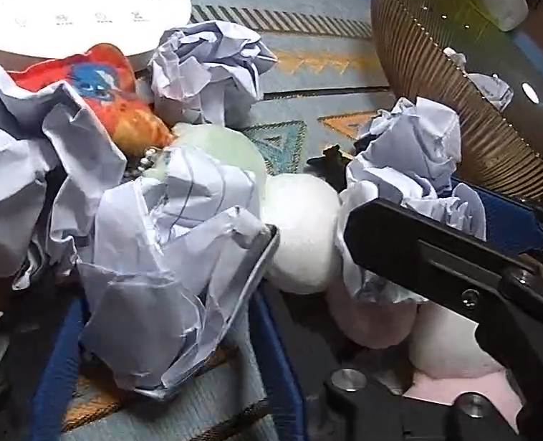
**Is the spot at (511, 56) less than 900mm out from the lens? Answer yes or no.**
yes

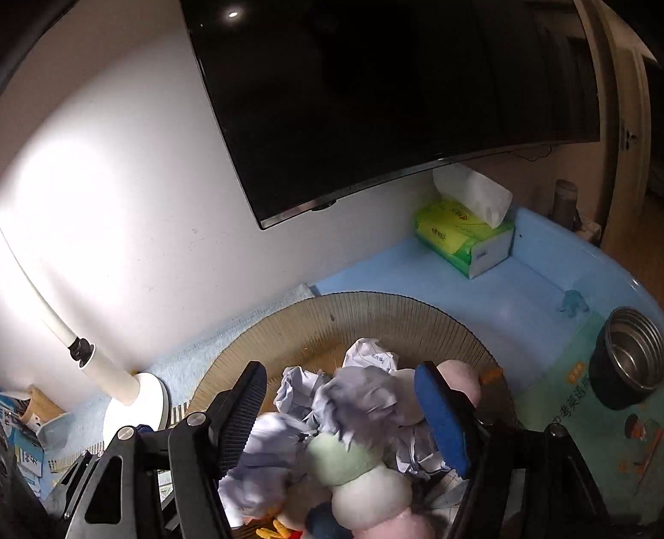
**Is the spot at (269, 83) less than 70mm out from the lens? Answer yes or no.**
no

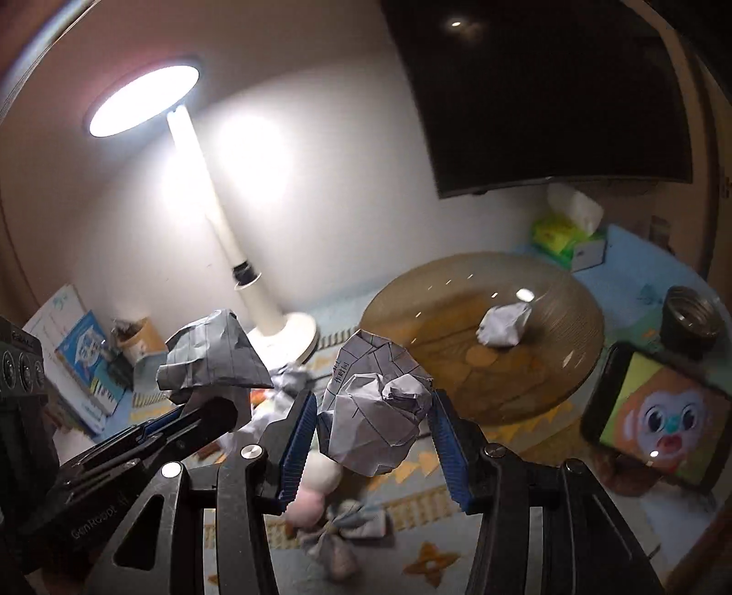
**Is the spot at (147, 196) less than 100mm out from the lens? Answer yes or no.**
no

